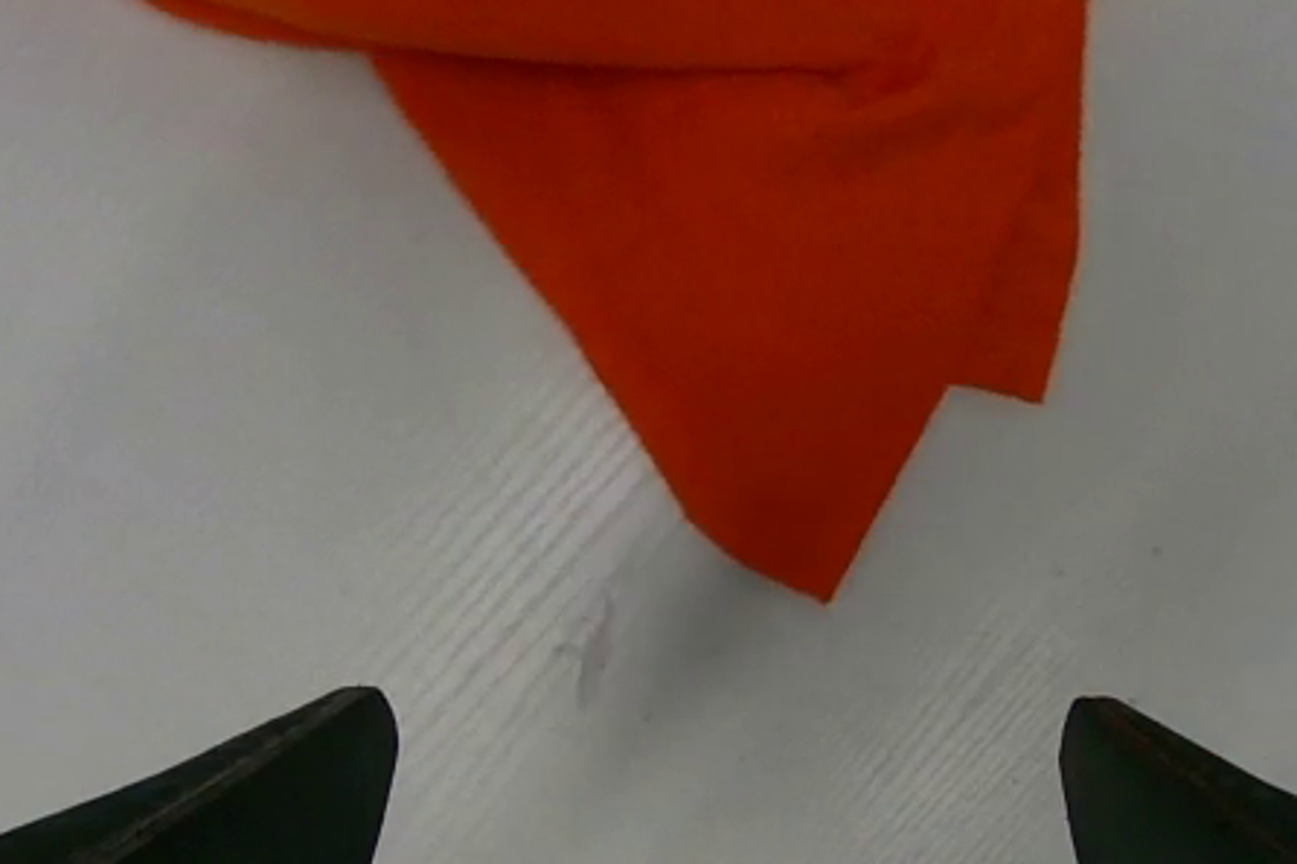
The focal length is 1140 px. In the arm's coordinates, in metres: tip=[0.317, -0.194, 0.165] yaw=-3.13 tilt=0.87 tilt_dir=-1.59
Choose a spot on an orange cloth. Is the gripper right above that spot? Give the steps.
Orange cloth: pixel (780, 251)
Spot straight below the gripper: (724, 648)
Error right in the image: about 0.013 m
Error up in the image: about 0.096 m
Image right, in the arm's axes = (cos(yaw), sin(yaw)) = (cos(-3.13), sin(-3.13)) = (-1.000, -0.012)
Image up, in the arm's axes = (-sin(yaw), cos(yaw)) = (0.012, -1.000)
Move = error right * image right + error up * image up = 0.013 * (-1.000, -0.012) + 0.096 * (0.012, -1.000) = (-0.012, -0.096) m
Goal = tip + move = (0.317, -0.194) + (-0.012, -0.096) = (0.305, -0.290) m
Length of the move = sqrt((-0.012)^2 + (-0.096)^2) = 0.097 m
Lined up (within 0.02 m)? 0.097 >= 0.02, so no
